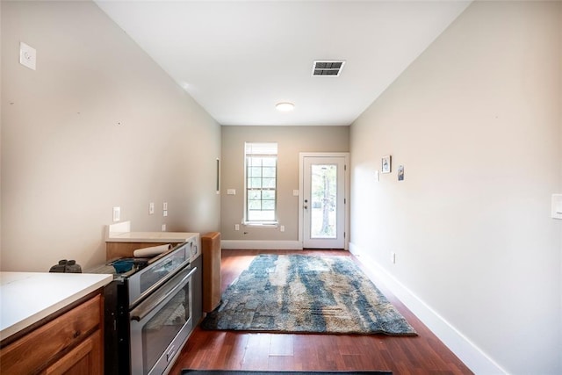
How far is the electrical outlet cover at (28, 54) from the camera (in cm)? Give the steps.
Edge pixels: (20, 42), (36, 69)
Real span ≈ 16.3 cm
Span in the image = √((36 - 20)² + (69 - 42)²) = 31 px
Focal length ≈ 240 px
Depth = focal length × real span / span in the image = 240 × 16.3 / 31 = 126.2 cm
